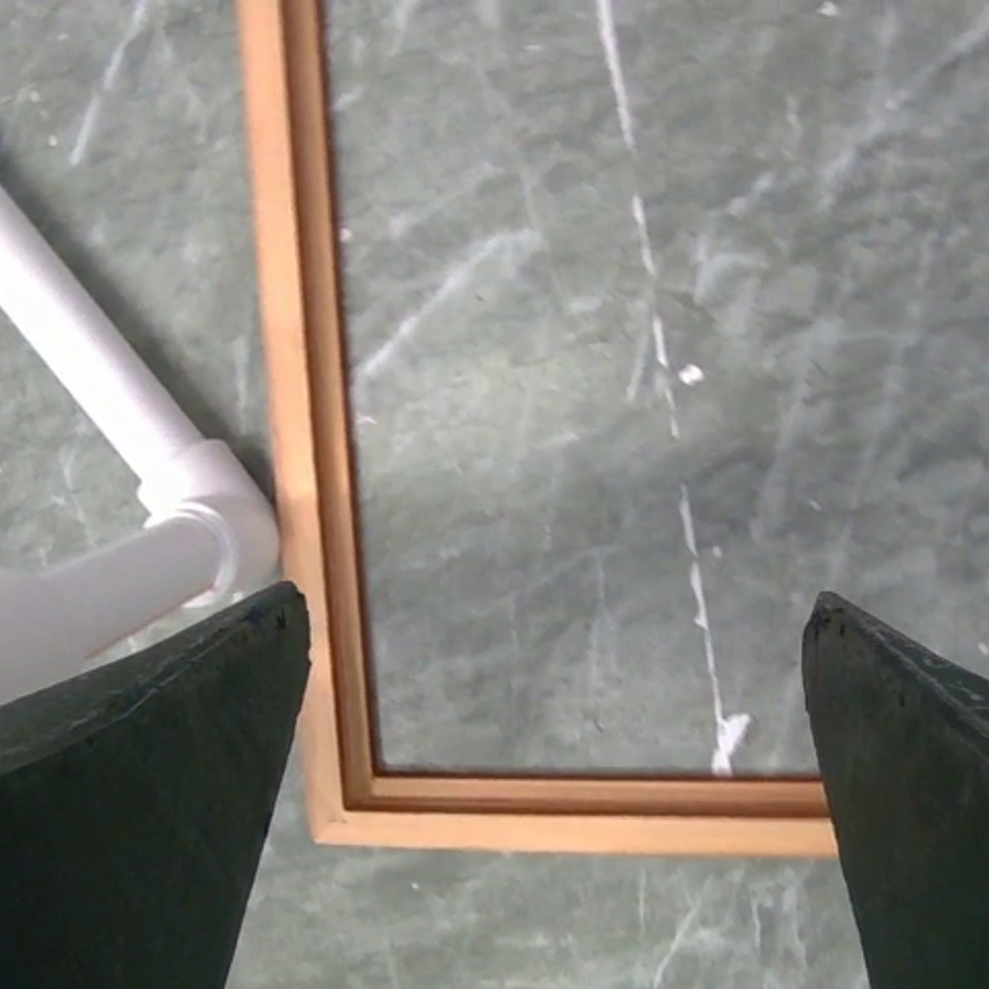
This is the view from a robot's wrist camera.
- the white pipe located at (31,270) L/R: left
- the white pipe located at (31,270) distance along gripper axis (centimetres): 16.5
